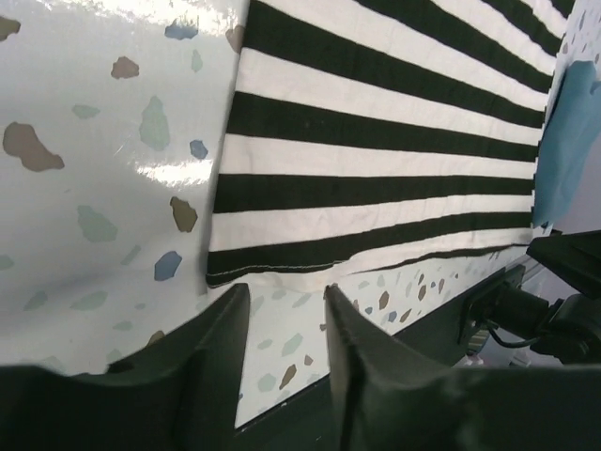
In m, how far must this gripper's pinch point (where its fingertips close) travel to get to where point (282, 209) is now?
0.071

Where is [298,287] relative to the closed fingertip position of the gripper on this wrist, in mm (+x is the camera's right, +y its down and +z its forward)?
(3, 15, 94)

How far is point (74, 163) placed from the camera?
0.134 m

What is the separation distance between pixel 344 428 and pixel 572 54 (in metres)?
0.545

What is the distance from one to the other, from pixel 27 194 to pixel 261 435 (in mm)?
224

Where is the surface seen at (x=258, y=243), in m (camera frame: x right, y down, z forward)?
(-0.027, 0.009, 0.206)

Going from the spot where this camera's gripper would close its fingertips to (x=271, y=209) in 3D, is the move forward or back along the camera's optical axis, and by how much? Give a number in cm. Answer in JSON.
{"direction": "forward", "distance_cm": 5.6}

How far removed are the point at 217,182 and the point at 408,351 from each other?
12.6 centimetres

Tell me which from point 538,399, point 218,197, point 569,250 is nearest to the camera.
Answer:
point 538,399

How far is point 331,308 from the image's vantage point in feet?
0.383

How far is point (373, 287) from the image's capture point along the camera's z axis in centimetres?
30.8

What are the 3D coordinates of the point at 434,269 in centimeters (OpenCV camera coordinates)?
(13.2, 4.2, 37.8)

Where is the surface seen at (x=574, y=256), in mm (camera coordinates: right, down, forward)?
(289, 31, 391)

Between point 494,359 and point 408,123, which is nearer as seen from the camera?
point 408,123

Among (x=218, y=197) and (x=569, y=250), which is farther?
(x=569, y=250)

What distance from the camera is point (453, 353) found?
503 millimetres

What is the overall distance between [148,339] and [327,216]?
4.92 inches

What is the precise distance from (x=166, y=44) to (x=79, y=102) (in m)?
0.040

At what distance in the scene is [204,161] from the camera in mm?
168

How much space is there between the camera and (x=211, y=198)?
0.583 ft

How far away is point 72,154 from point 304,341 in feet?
0.635

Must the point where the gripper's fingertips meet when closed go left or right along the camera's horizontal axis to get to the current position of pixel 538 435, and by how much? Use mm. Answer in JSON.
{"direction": "right", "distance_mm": 28}

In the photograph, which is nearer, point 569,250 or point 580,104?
point 569,250

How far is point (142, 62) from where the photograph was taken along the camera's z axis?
0.453 ft

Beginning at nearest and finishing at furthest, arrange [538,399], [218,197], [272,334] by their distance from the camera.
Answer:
[538,399] → [218,197] → [272,334]

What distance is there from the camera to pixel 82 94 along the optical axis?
128 mm

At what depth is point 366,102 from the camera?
0.228 metres
